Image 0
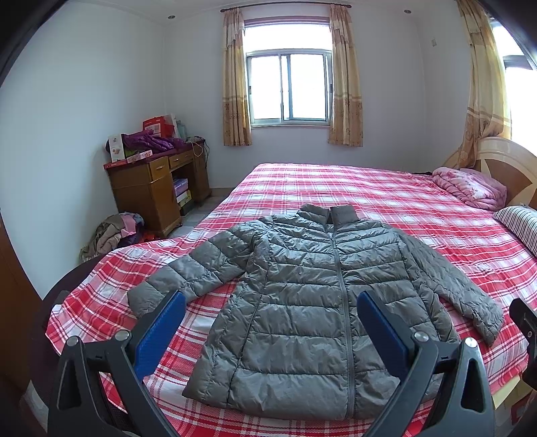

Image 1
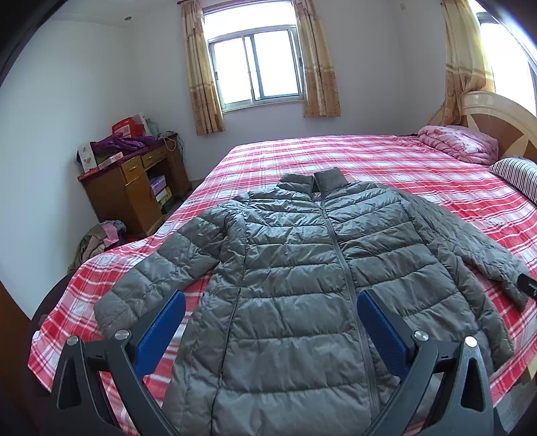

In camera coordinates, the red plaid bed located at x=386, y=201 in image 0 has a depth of eighty-five centimetres.
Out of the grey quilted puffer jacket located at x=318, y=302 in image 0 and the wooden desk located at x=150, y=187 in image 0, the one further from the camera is the wooden desk.
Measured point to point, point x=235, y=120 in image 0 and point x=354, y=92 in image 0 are one hundred thirty-six centimetres apart.
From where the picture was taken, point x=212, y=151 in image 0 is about two hundred thirty-eight centimetres away.
